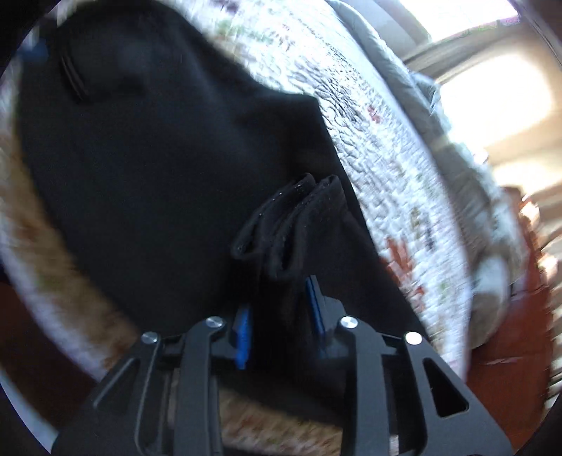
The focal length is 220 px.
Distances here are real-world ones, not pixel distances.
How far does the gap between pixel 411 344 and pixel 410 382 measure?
0.055 feet

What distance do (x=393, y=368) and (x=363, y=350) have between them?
0.064 feet

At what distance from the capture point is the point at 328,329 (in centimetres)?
7.7

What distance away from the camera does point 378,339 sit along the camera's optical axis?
68 millimetres

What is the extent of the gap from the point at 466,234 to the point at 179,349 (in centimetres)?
85.1

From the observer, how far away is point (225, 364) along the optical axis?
0.061 metres

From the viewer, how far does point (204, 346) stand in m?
0.061

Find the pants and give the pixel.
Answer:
[158,158]

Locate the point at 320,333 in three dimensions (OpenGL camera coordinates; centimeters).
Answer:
(1.4, -4.0, -7.5)

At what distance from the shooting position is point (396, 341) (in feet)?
0.231

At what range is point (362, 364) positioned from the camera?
56 millimetres

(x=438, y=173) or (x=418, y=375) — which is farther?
(x=438, y=173)

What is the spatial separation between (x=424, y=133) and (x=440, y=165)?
0.143m

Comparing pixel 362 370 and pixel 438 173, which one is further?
pixel 438 173

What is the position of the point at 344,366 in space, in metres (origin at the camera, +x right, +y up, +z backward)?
(0.022, -0.049, -0.064)

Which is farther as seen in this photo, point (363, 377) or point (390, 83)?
point (390, 83)

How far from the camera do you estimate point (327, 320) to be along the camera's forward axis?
0.268 feet

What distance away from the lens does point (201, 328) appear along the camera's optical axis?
7.0 cm
